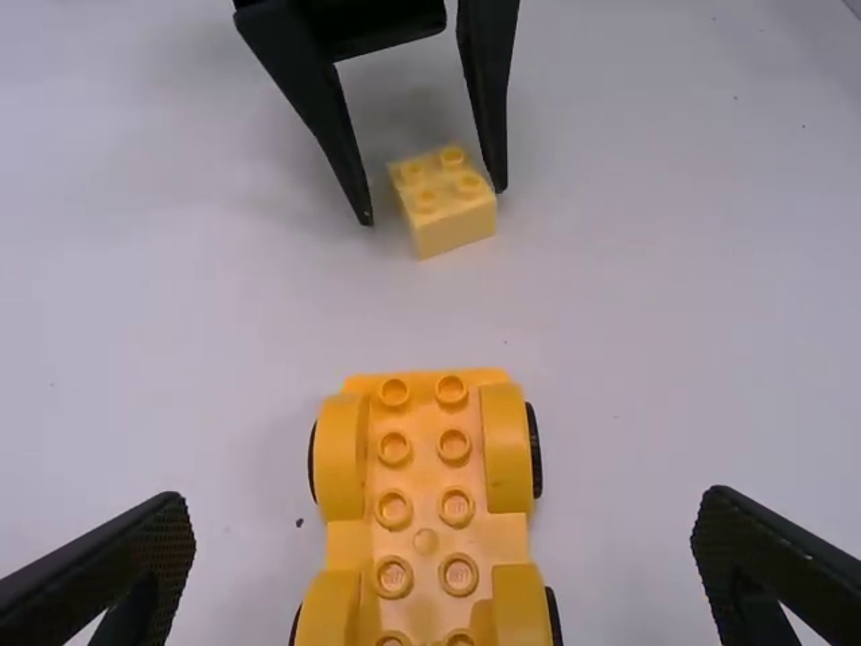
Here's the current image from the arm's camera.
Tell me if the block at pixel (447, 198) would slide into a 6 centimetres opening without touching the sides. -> Yes.
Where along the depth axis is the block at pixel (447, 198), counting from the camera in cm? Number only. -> 19.2
